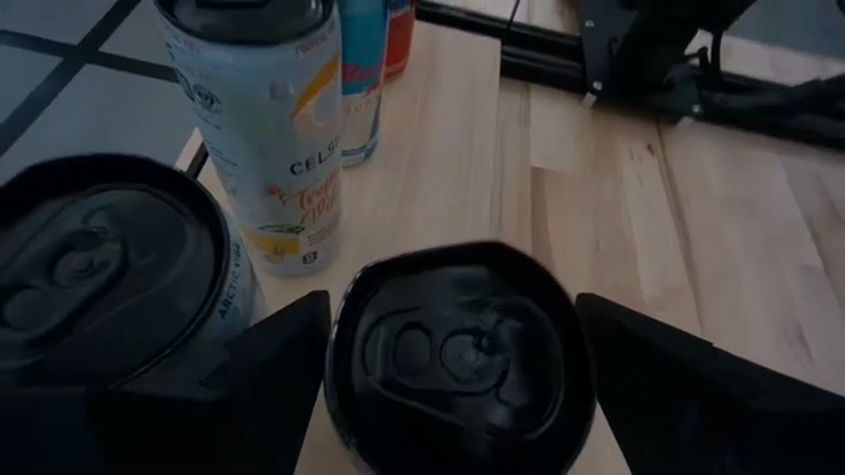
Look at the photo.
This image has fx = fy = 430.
Input: If this photo were mirrored by mistake, on which side of the dark-topped can seen at 93,265 would the dark-topped canned beverage seen at 456,356 appear, right or left?
Output: Left
Input: Claim one: the dark-topped can seen at 93,265 sits left of the dark-topped canned beverage seen at 456,356. Claim two: the dark-topped can seen at 93,265 sits right of the dark-topped canned beverage seen at 456,356. Which claim is true, the first claim or the second claim?
Output: The first claim
Input: To drag a selection box from the center of the dark-topped canned beverage seen at 456,356 to the center of the dark-topped can seen at 93,265 in top-origin pixel coordinates, would the y displacement be negative or positive?
Output: Negative
